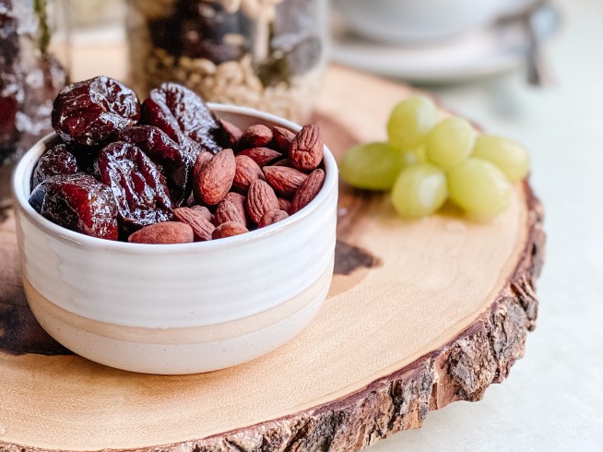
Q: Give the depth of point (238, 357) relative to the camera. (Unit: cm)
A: The depth is 56.4 centimeters.
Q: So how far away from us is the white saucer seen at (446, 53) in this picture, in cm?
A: Close to 83.4 centimeters.
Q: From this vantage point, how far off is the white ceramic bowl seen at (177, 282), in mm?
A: That's 548 millimeters.
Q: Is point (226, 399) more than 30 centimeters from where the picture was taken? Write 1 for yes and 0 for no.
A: 1
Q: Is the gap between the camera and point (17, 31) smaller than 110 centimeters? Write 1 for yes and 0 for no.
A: 1
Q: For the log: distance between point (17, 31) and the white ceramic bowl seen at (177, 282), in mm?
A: I get 147 millimeters.
